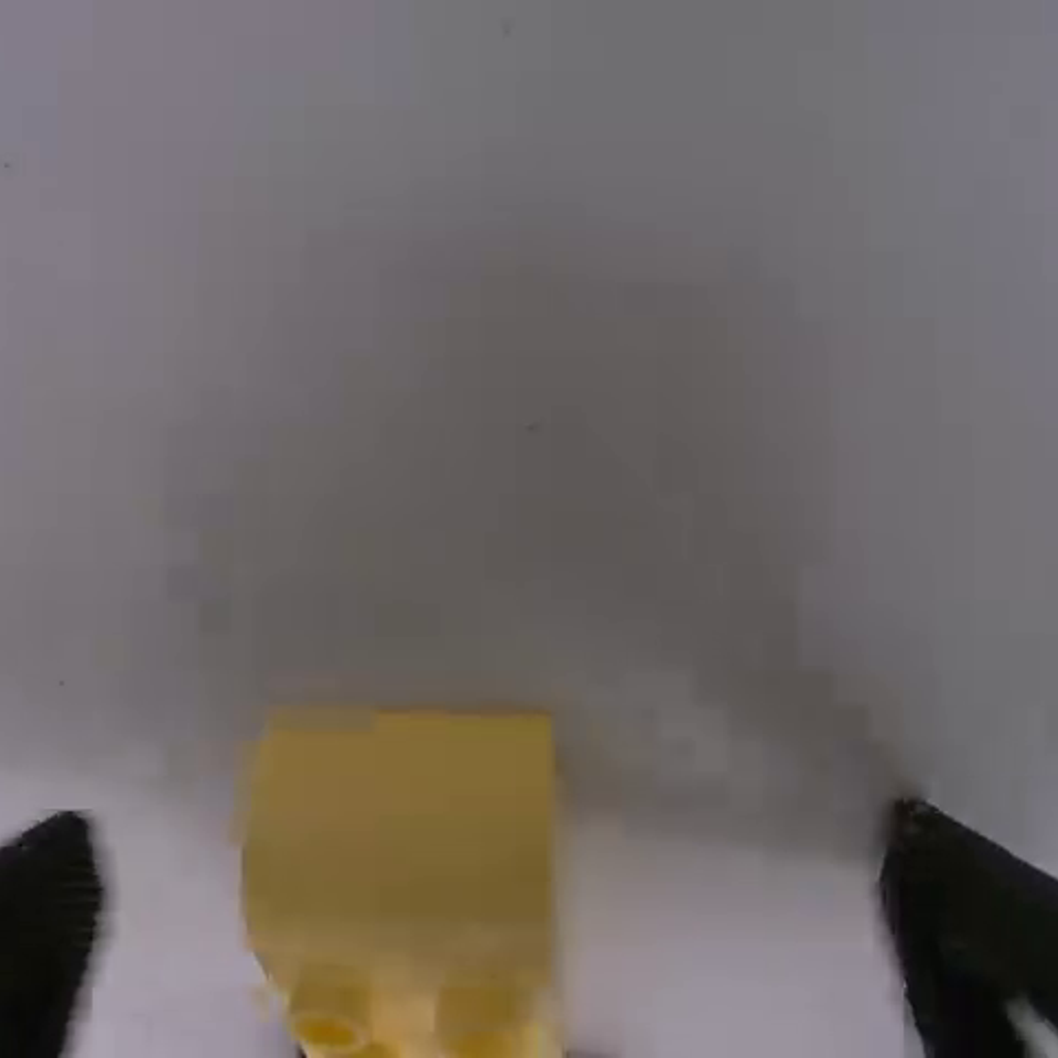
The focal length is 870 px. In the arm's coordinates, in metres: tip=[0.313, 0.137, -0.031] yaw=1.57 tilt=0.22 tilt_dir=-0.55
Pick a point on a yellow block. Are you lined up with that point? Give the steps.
Yellow block: pixel (406, 862)
Where the gripper would land: (489, 856)
Gap right in the image ≈ -0.008 m
Gap up in the image ≈ 0.007 m
Image right, in the arm's axes = (cos(yaw), sin(yaw)) = (cos(1.57), sin(1.57)) = (0.001, 1.000)
Image up, in the arm's axes = (-sin(yaw), cos(yaw)) = (-1.000, 0.001)
Move = gap right × image right + gap up × image up = -0.008 × (0.001, 1.000) + 0.007 × (-1.000, 0.001) = (-0.007, -0.008) m
Goal = tip + move = (0.313, 0.137) + (-0.007, -0.008) = (0.306, 0.129) m
Distance to move = √((-0.007)² + (-0.008)²) = 0.011 m
Lined up (within 0.02 m)? 0.011 < 0.02, so yes
